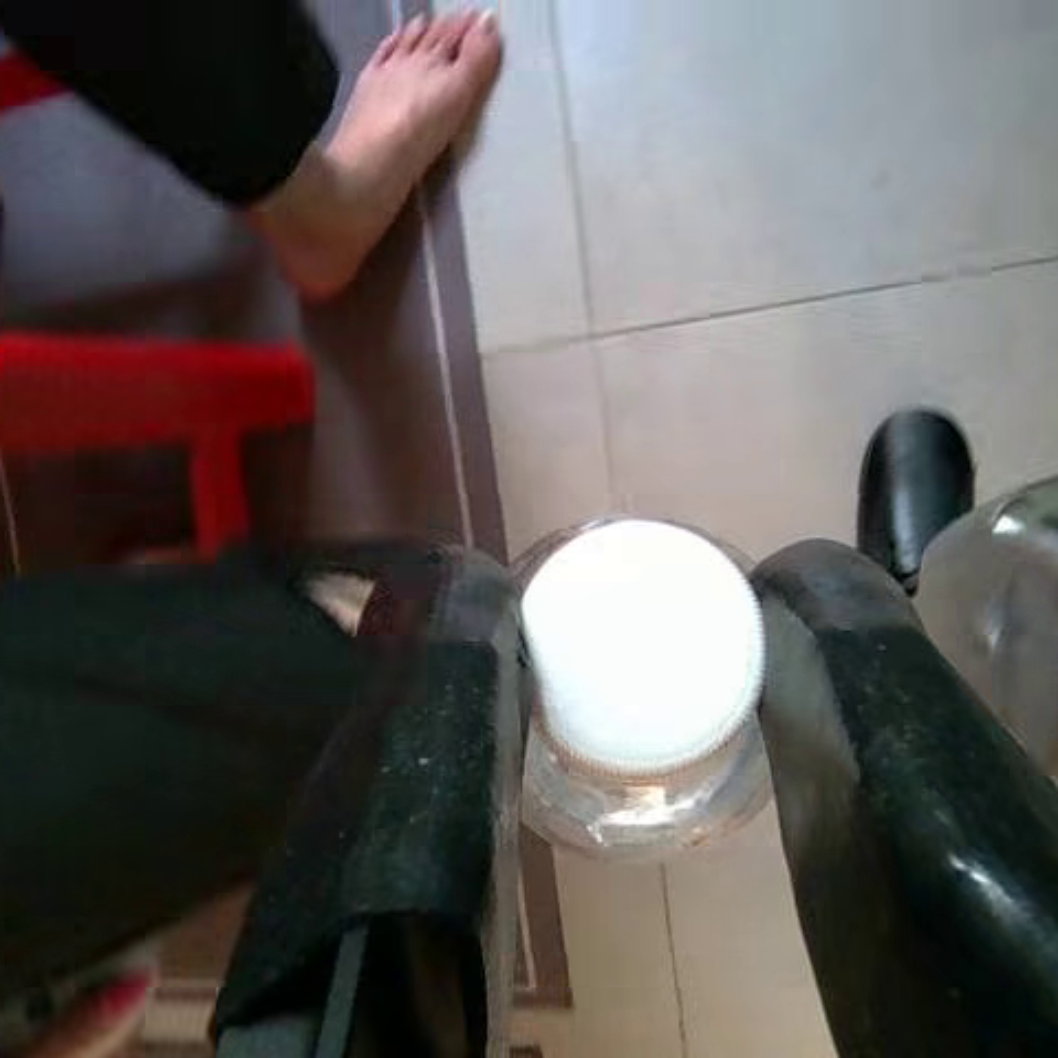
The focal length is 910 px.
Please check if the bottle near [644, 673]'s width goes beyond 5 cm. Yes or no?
No.
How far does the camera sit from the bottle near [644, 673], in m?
0.090 m.
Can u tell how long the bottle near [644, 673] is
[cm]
3.8 cm.
